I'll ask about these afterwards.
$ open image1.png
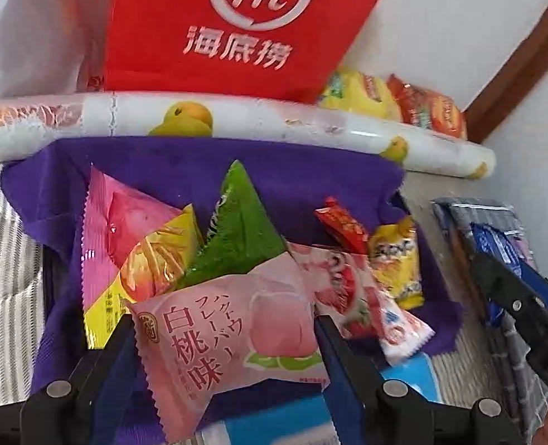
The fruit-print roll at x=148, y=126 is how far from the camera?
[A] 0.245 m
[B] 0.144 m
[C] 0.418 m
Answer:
[A] 0.245 m
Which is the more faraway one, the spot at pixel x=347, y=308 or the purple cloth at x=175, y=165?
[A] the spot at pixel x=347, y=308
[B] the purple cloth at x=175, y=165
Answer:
[B] the purple cloth at x=175, y=165
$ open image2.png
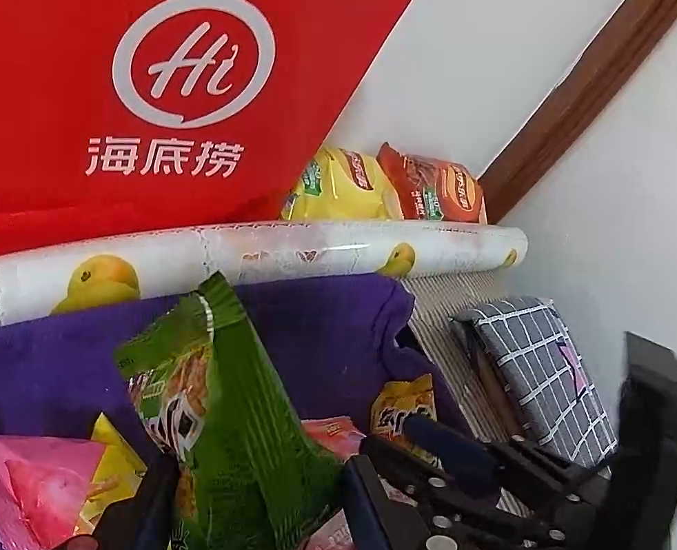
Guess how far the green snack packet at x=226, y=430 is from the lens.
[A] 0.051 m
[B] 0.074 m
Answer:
[B] 0.074 m
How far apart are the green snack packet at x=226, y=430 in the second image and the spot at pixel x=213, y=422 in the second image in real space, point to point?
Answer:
0.003 m
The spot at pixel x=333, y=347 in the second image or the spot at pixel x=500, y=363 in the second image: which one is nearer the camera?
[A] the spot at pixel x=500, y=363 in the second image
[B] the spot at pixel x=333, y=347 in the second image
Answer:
[B] the spot at pixel x=333, y=347 in the second image
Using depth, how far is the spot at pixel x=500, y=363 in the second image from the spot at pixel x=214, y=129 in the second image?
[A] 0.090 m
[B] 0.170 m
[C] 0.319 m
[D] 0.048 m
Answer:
[C] 0.319 m
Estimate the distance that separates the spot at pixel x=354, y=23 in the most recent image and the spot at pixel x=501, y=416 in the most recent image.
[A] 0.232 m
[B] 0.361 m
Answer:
[B] 0.361 m
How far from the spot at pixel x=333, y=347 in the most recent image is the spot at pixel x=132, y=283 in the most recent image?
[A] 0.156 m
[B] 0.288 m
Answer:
[A] 0.156 m
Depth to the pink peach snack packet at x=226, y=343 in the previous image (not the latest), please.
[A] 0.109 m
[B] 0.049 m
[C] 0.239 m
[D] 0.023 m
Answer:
[A] 0.109 m
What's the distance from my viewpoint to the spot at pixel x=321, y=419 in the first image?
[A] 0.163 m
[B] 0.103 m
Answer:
[A] 0.163 m
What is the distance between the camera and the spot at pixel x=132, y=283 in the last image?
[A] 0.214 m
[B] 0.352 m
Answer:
[A] 0.214 m
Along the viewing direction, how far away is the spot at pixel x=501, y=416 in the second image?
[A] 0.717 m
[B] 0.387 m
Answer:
[B] 0.387 m
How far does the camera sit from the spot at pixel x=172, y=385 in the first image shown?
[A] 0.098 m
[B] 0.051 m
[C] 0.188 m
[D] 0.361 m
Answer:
[A] 0.098 m
